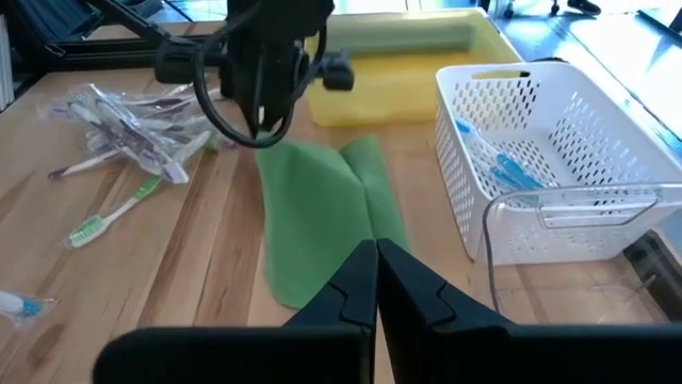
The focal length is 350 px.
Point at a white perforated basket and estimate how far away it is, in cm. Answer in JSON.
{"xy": [544, 113], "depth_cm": 38.1}
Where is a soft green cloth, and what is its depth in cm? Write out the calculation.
Pixel: (327, 195)
Edge pixels: (265, 226), (399, 216)
Apparent size = sqrt((399 - 265)^2 + (226 - 216)^2) = 134 px
Real size: about 12.5 cm
Depth = focal length * real size / apparent size = 350 * 12.5 / 134 = 32.6 cm
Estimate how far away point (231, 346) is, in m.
0.034
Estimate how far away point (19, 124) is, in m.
0.457
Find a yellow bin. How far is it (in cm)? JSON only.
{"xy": [401, 46], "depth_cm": 53.2}
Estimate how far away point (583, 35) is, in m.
2.450
